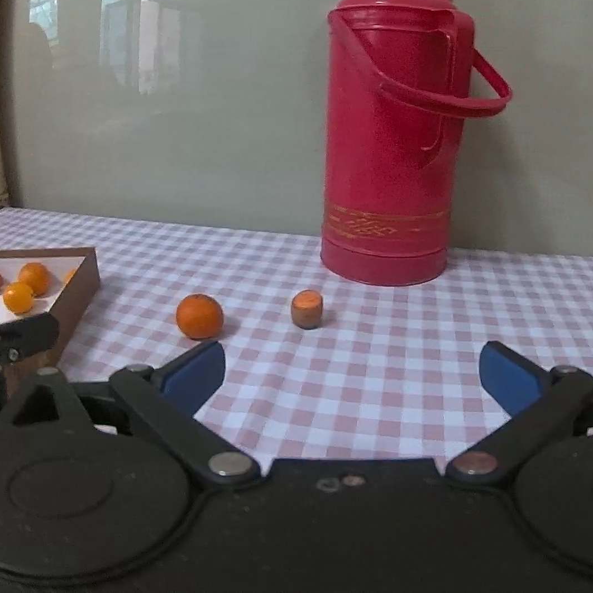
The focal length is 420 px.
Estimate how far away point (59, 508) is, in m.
0.037
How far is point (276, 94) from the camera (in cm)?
53.7
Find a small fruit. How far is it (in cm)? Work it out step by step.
Location: (307, 307)
Edge pixels: (307, 290), (307, 329)
Size in pixels = 329 - 290 = 39 px
Actual size ≈ 3.5 cm
Depth = focal length · actual size / size in pixels = 420 · 3.5 / 39 = 37.7 cm
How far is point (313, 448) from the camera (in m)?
0.242
